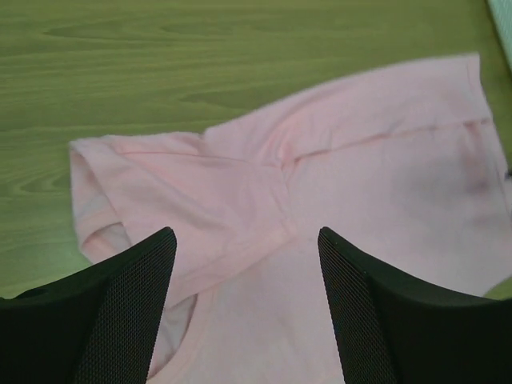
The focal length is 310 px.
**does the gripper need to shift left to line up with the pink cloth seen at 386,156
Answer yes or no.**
No

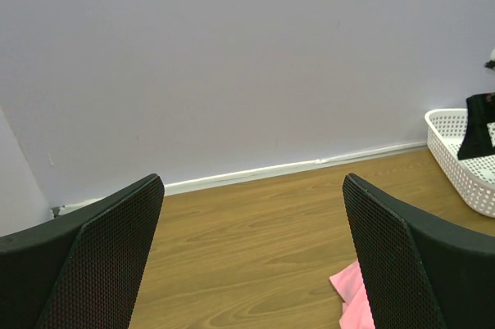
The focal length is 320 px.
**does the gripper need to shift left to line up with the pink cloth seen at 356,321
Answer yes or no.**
No

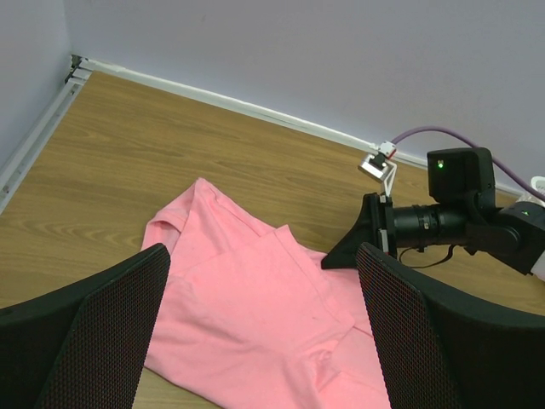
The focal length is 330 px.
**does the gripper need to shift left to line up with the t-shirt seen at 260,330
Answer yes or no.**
Yes

